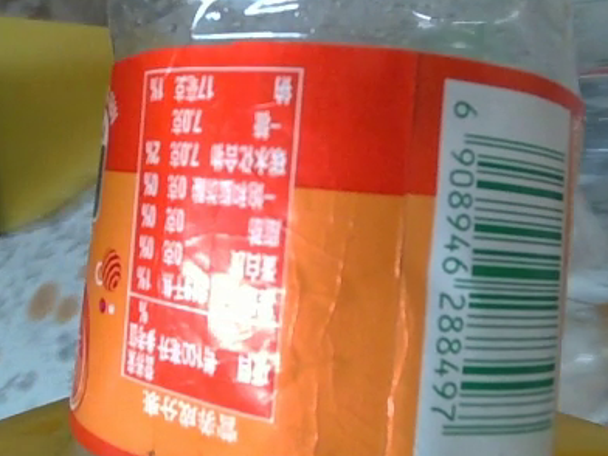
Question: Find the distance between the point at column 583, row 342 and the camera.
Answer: Looks like 287 mm.

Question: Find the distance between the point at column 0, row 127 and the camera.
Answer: Looks like 142 mm.

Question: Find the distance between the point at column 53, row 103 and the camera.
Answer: Looks like 137 mm.

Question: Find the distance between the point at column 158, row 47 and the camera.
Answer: Looks like 59 mm.

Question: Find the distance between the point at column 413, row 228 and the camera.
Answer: Looks like 51 mm.

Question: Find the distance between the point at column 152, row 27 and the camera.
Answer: Looks like 62 mm.

